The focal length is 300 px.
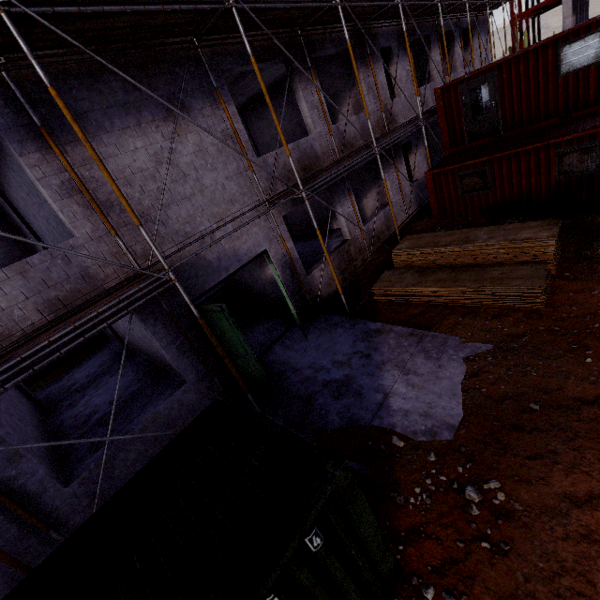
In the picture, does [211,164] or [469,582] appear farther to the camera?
[211,164]

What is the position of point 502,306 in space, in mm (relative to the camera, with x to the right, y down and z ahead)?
(4977, 150, 7391)

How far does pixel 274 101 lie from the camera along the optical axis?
15.6 meters

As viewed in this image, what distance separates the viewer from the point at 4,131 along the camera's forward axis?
200 inches

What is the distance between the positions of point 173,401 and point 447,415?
6.11m

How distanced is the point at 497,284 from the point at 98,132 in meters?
9.46

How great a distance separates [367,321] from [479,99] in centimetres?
1015

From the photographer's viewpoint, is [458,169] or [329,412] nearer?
[329,412]

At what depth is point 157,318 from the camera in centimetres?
696

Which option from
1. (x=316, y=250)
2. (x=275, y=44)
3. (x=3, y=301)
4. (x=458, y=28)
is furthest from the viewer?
(x=458, y=28)

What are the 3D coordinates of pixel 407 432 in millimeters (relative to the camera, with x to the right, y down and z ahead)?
(2049, 2532, 5727)

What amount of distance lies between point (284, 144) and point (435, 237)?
578 centimetres

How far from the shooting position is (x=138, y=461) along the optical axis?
6.80 metres

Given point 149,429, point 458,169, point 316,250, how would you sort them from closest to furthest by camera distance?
point 149,429 < point 458,169 < point 316,250

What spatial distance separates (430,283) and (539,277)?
7.94 feet

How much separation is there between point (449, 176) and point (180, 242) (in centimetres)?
1023

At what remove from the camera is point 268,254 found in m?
9.19

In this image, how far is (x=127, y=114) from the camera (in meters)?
6.34

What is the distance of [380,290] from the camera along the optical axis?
30.7 feet

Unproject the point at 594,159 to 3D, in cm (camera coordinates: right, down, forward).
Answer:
(877, -417, 892)

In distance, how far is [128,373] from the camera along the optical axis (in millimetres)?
11758

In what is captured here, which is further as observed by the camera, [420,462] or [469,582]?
[420,462]

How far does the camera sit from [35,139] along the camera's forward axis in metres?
5.35
